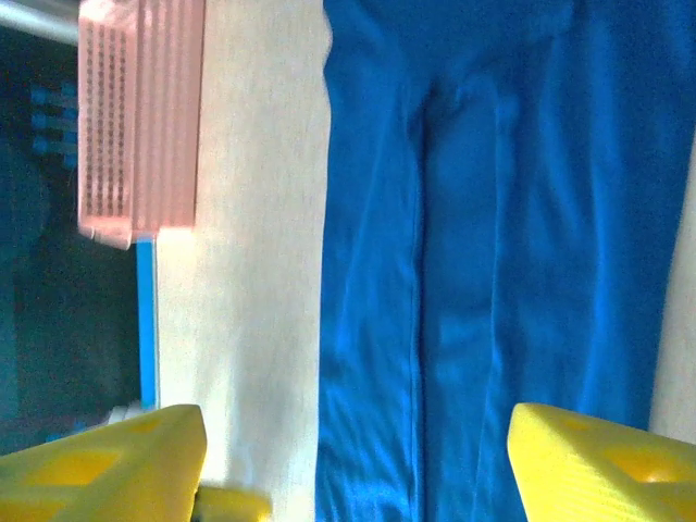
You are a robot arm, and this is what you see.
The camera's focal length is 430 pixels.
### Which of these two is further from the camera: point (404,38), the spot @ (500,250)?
Point (404,38).

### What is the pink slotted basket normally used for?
It is normally used for holding and storing items.

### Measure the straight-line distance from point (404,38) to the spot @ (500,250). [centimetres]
17.3 cm.

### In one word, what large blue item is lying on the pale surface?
Fabric

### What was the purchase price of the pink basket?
The photo cannot show that.

